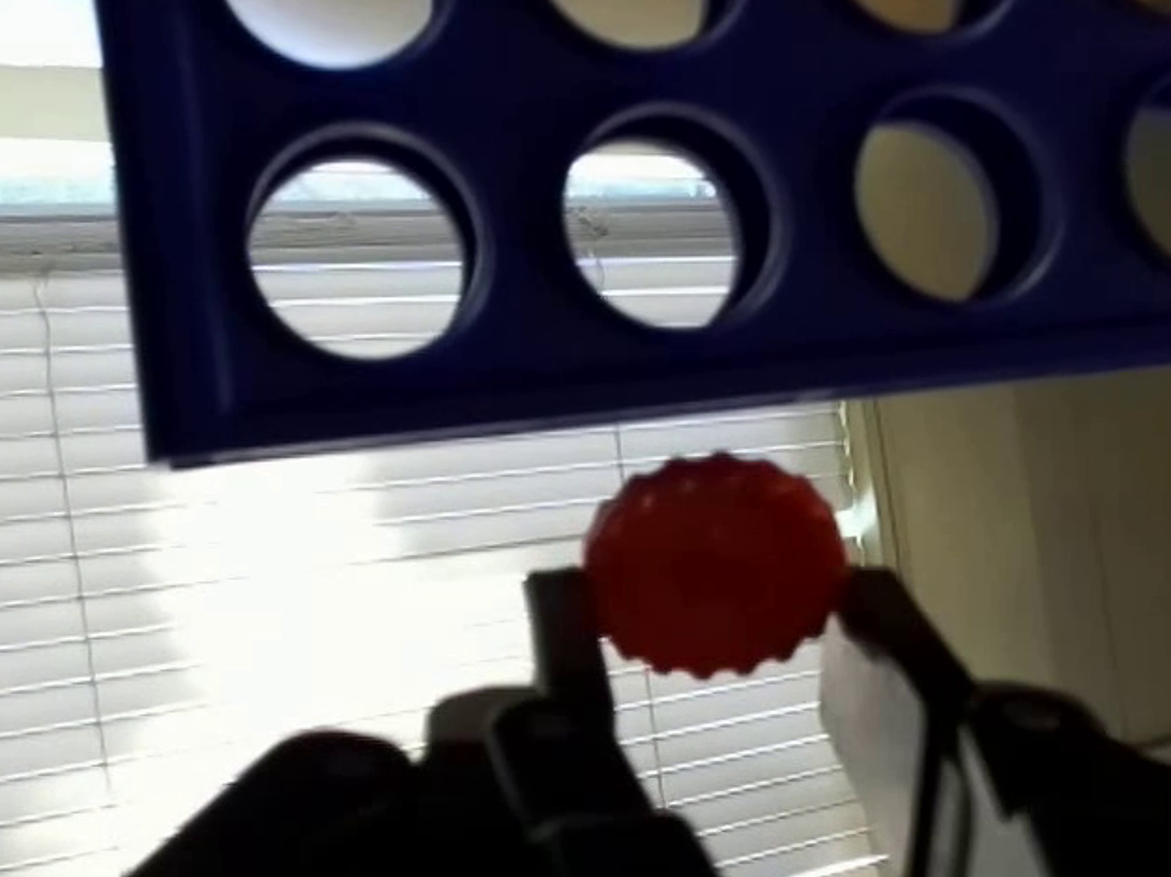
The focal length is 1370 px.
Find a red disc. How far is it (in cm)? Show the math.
Location: (715, 545)
Endpoints: (590, 583), (843, 547)
Apparent size = √((843 − 590)² + (583 − 547)²) = 256 px
Real size ≈ 2.9 cm
Depth = focal length × real size / apparent size = 1370 × 2.9 / 256 = 15.5 cm
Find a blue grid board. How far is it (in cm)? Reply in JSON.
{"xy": [507, 90], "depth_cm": 16.1}
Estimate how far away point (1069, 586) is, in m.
0.90
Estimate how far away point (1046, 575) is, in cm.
89.6
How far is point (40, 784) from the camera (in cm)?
68.8
